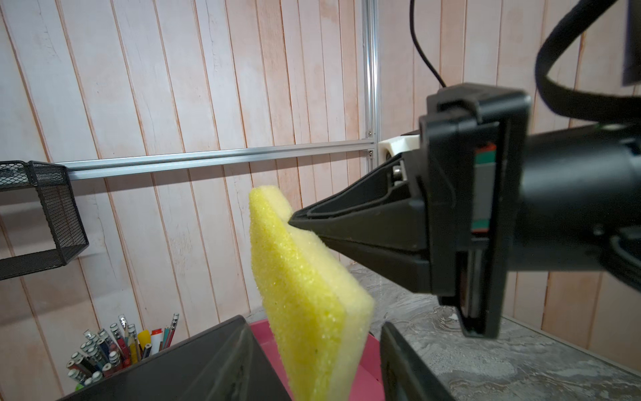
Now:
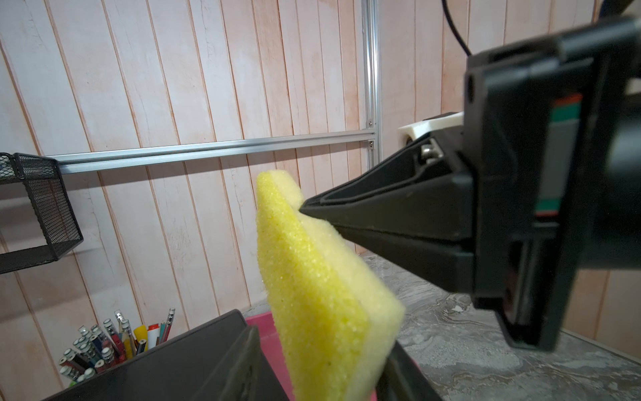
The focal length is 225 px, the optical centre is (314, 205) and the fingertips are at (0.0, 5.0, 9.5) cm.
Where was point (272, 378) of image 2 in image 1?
[276, 381]
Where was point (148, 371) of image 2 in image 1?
[150, 374]
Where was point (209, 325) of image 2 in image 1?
[212, 331]
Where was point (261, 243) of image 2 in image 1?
[255, 253]
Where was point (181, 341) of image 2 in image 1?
[183, 347]
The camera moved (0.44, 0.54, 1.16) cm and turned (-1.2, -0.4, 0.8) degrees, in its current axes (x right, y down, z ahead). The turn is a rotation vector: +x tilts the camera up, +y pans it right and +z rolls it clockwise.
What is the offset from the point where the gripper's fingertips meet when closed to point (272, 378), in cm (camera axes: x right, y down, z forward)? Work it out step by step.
In image 1: (276, 381)
Lens distortion: small
With the camera's turn undone = (276, 381) rotated by (1.2, 0.4, -0.8) degrees = (281, 374)
Parallax in x = 281 - 272 = 9 px, too small to triangulate
Depth ≈ 17.8 cm
Right of the camera ≈ -3.3 cm
Down from the camera ≈ 12.9 cm
Offset = (right, down, depth) - fingertips = (-3.3, 12.9, 17.8) - (0.0, 5.0, 9.5) = (-3.3, 7.9, 8.3) cm
Between the fingers? no
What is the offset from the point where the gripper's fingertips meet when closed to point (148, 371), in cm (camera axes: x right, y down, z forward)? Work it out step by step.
In image 1: (150, 374)
Lens distortion: small
With the camera's turn undone = (150, 374) rotated by (1.2, 0.4, -0.8) degrees = (157, 368)
Parallax in x = 157 - 148 = 9 px, too small to triangulate
Depth ≈ 19.4 cm
Right of the camera ≈ -14.4 cm
Down from the camera ≈ 13.5 cm
Offset = (right, down, depth) - fingertips = (-14.4, 13.5, 19.4) - (0.0, 5.0, 9.5) = (-14.4, 8.5, 9.9) cm
Between the fingers? no
